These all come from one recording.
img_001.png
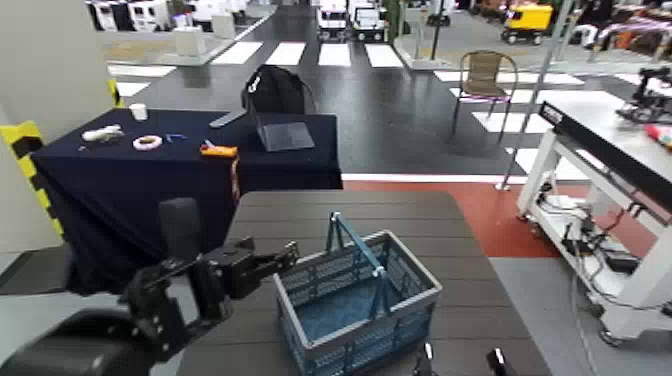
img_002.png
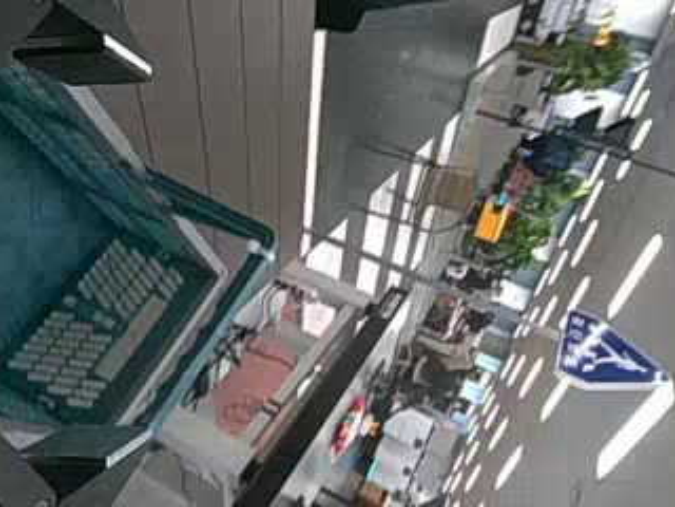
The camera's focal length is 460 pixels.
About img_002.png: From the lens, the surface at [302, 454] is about 4.9 feet away.
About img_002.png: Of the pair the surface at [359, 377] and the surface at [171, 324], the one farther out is the surface at [359, 377].
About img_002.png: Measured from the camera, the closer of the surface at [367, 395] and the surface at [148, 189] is the surface at [148, 189].
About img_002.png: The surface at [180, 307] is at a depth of 1.6 feet.
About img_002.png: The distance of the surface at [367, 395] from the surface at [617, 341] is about 4.0 feet.
